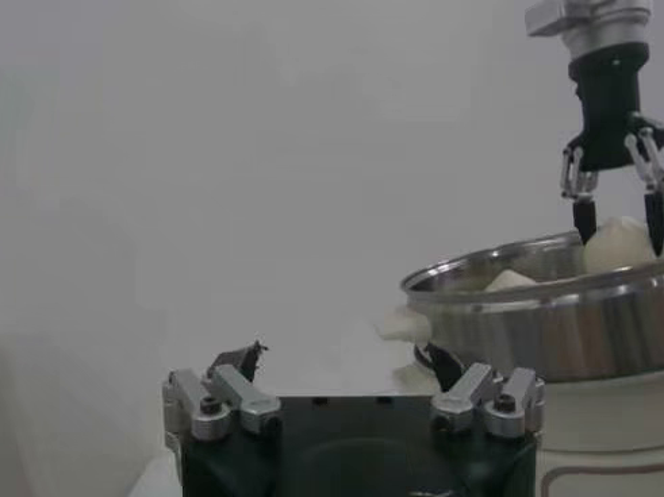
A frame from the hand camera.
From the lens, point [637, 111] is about 424mm away.
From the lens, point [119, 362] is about 681mm away.
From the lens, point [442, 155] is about 742mm away.
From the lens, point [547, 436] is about 331mm away.
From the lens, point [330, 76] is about 706mm away.
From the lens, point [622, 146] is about 425mm away.
